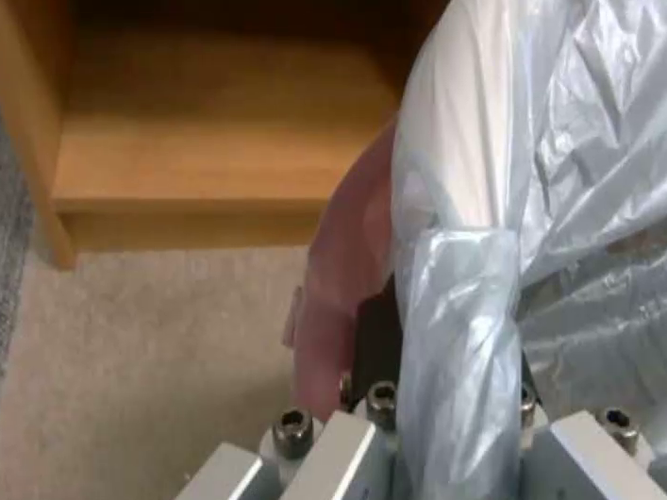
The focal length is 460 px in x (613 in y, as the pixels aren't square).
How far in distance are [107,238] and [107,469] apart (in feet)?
0.50

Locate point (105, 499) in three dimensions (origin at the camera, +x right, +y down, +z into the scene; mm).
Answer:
(-168, 139, 351)

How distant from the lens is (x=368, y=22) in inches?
23.63

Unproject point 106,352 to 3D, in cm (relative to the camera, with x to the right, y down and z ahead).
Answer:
(-18.9, 6.5, 40.2)

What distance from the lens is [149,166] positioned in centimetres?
41.7

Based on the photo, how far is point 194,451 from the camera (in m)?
0.38

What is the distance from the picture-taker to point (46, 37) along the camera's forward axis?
15.27 inches

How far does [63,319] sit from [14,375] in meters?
0.05

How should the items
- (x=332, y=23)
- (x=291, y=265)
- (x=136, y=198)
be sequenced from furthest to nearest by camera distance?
(x=332, y=23) > (x=291, y=265) > (x=136, y=198)

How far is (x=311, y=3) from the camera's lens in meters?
0.59

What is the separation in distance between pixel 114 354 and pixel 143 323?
0.03 metres

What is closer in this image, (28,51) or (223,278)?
(28,51)

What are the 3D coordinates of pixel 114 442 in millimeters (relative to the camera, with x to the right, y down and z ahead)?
(-169, 113, 371)

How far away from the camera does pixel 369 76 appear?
547 mm

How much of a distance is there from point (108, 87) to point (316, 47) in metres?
0.22

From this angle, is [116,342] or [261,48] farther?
[261,48]

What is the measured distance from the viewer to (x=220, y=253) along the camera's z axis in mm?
465

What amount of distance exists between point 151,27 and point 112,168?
157 mm

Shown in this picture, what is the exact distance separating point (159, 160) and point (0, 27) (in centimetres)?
13.4

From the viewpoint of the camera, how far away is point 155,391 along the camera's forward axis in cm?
39.4

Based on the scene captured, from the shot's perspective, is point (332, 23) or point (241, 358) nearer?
point (241, 358)

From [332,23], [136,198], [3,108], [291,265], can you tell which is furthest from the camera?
[332,23]

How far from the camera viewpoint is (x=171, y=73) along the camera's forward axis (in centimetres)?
47.9
